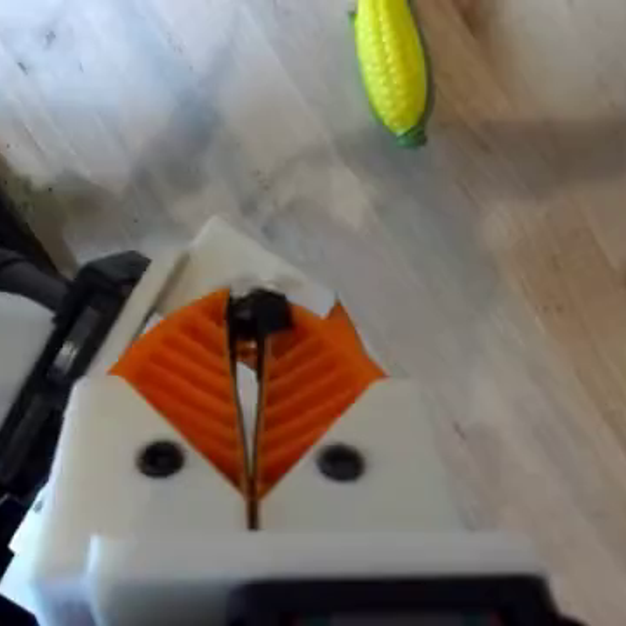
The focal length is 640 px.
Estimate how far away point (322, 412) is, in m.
0.149
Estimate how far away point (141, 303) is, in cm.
21.8
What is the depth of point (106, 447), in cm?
13.0
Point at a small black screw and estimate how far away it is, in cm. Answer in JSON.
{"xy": [162, 454], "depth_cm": 13.0}
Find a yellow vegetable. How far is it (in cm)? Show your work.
Pixel: (386, 32)
Edges: (362, 78), (427, 64)
Apparent span = sqrt((427 - 362)**2 + (78 - 64)**2) = 66 px
Actual span ~ 3.4 cm
Distance = focal length * actual span / apparent span = 640 * 3.4 / 66 = 33.0 cm
